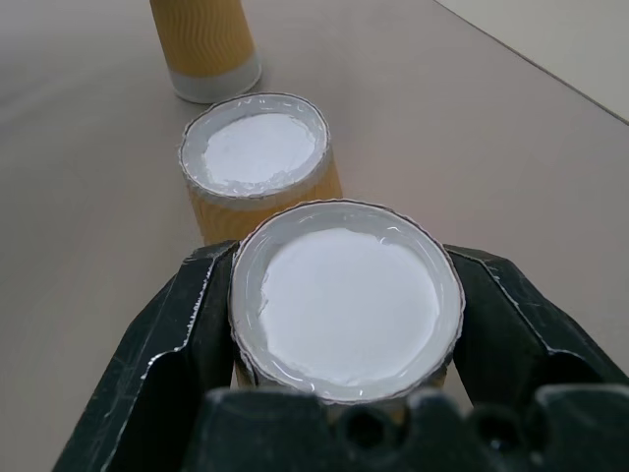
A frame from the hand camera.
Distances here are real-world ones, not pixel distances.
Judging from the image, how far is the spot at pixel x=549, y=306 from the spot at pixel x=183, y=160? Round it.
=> roughly 11 cm
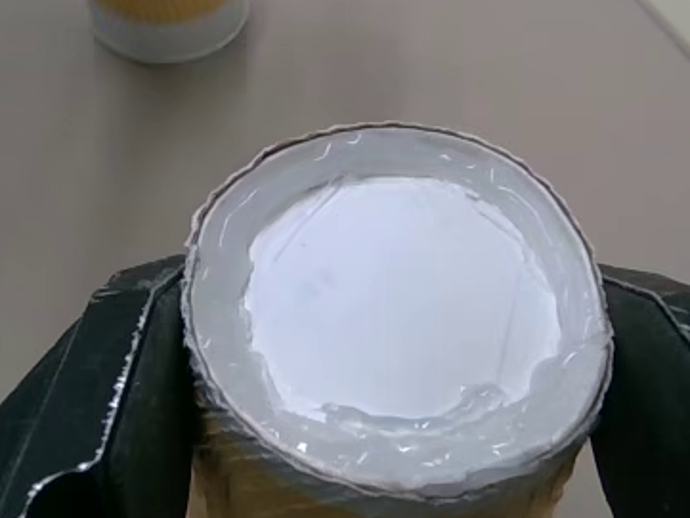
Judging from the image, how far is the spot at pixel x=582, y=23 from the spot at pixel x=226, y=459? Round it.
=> roughly 32 cm
